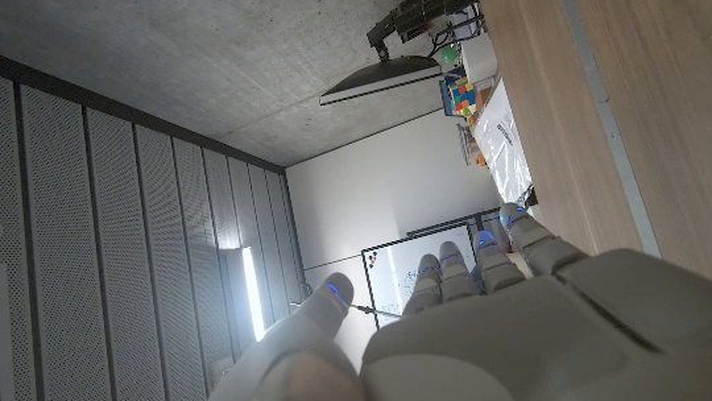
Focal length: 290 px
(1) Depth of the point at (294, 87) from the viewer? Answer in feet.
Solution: 5.6 ft
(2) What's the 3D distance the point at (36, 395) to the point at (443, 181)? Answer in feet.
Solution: 7.2 ft
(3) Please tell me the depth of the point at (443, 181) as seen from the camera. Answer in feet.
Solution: 7.1 ft
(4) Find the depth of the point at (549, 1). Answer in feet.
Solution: 0.9 ft
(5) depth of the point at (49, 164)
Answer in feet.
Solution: 4.1 ft
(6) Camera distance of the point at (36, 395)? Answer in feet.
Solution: 3.3 ft
